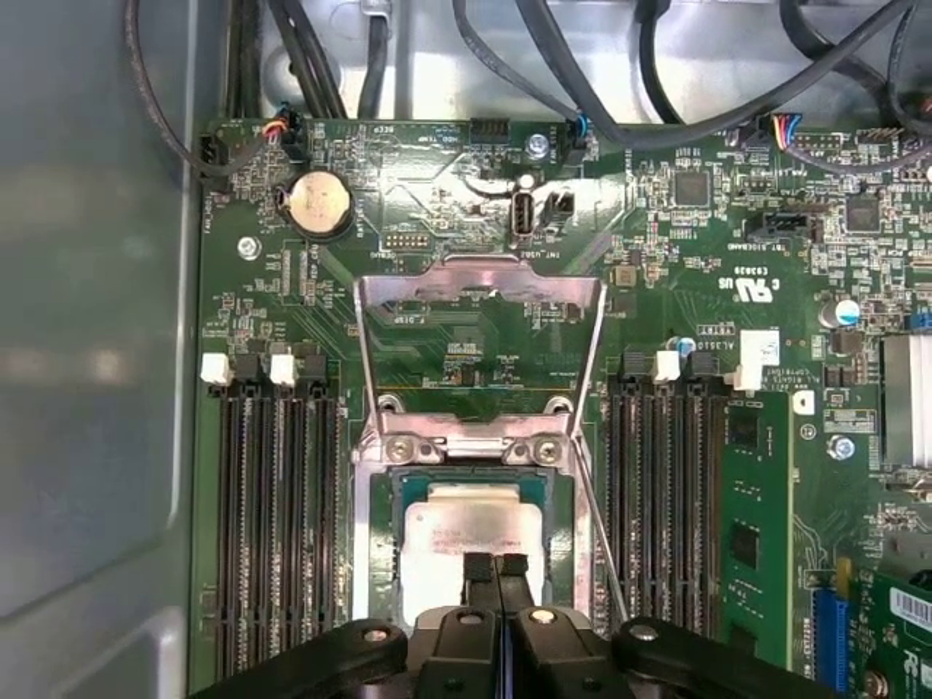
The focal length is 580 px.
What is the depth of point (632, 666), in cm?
10.4
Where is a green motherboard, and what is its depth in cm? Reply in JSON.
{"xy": [746, 479], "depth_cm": 16.9}
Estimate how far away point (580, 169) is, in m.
0.192
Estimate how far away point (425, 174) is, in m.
0.191
